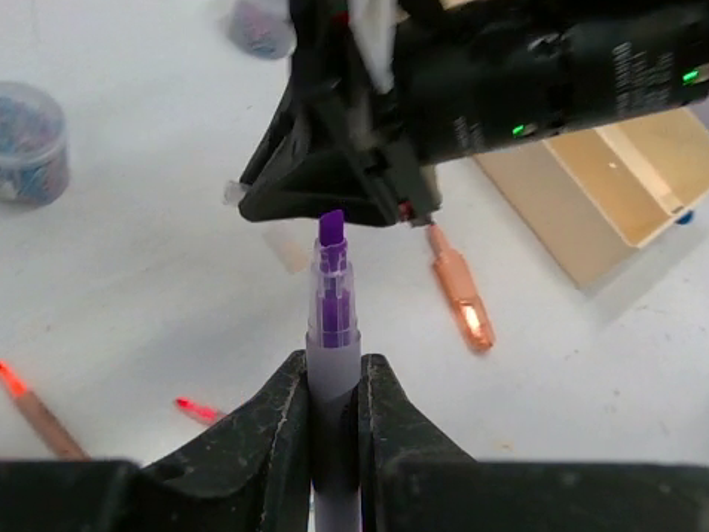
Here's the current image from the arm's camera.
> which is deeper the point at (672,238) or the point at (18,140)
The point at (672,238).
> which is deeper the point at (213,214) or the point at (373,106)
The point at (213,214).
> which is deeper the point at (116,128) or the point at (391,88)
The point at (116,128).
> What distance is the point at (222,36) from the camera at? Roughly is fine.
Roughly 53 cm.
